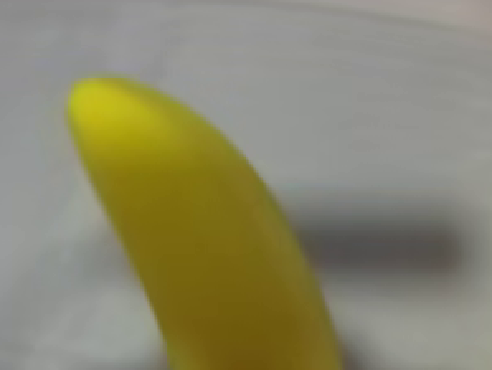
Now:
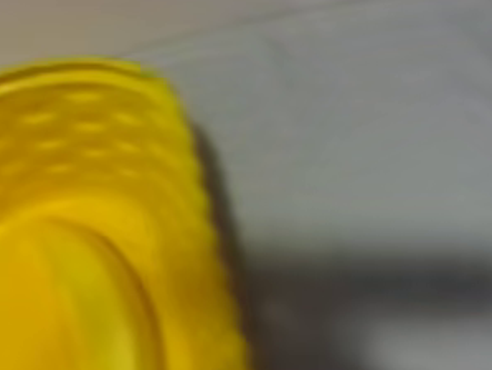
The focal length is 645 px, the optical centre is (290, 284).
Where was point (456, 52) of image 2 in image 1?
out of view
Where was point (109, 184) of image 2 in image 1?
out of view
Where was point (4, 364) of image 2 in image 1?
out of view
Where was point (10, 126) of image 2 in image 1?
out of view
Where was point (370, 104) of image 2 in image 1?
out of view
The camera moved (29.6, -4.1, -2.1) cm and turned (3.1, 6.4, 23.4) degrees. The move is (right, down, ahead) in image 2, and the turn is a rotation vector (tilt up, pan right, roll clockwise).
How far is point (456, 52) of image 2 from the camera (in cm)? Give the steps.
Same point in image 1: out of view, so can't triangulate
Estimated depth ~ 37.2 cm
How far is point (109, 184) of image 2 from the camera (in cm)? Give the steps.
Same point in image 1: out of view, so can't triangulate
Estimated depth ~ 32.9 cm
